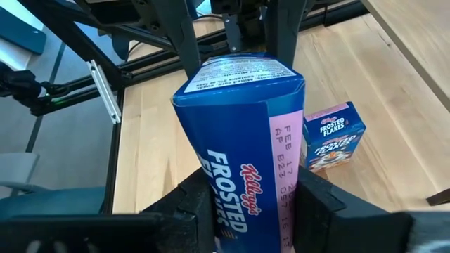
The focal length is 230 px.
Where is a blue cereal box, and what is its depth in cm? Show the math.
Pixel: (333, 126)
Edges: (306, 145), (365, 126)
Size in the image = √((365 − 306)² + (145 − 126)²) = 62 px
Real size ≈ 7.5 cm
Depth = focal length × real size ÷ size in the image = 230 × 7.5 ÷ 62 = 27.8 cm
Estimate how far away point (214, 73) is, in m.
0.089
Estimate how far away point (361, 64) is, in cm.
45.2
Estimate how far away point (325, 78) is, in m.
0.458
